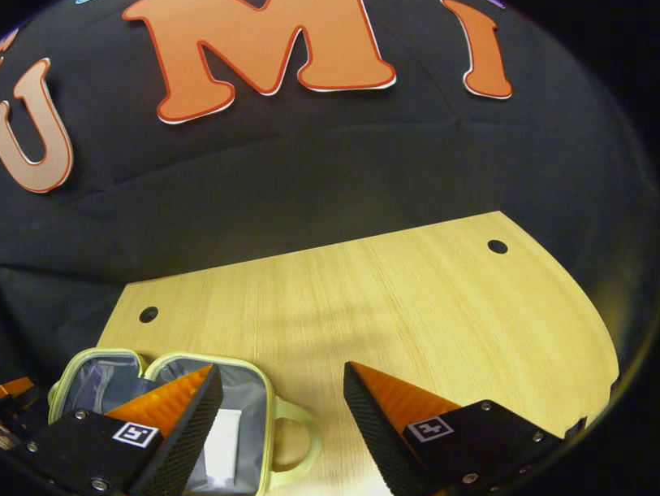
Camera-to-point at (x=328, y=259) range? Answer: 602 mm
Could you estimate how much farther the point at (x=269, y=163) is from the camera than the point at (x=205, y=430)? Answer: 322 mm
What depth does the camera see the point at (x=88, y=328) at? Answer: 499 mm
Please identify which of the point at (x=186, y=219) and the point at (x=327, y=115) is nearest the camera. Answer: the point at (x=327, y=115)
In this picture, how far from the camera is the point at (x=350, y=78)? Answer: 321 mm
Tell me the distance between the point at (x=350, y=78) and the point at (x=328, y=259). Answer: 430 mm
